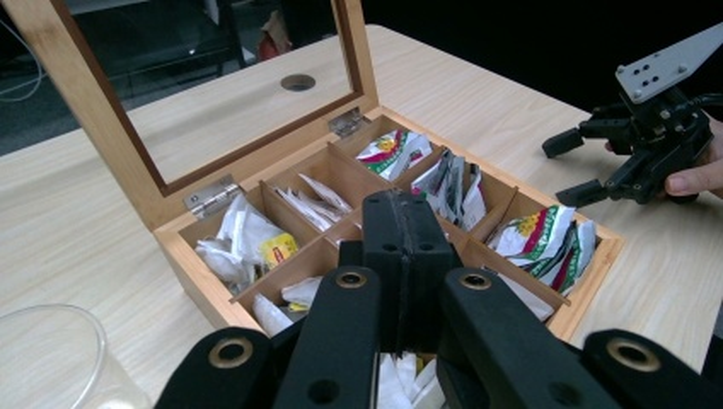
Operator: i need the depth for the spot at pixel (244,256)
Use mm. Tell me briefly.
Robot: From the lens, the spot at pixel (244,256) is about 232 mm away.
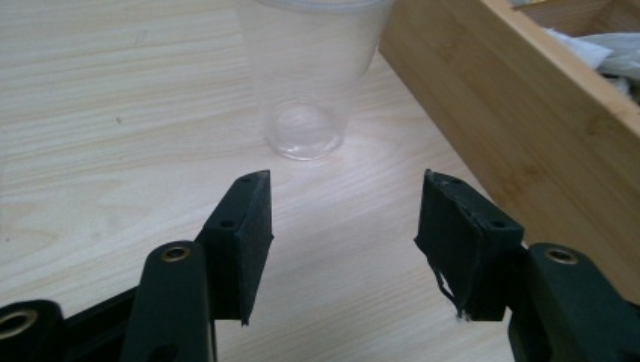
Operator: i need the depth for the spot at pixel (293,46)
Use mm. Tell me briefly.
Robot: From the lens, the spot at pixel (293,46) is about 117 mm away.
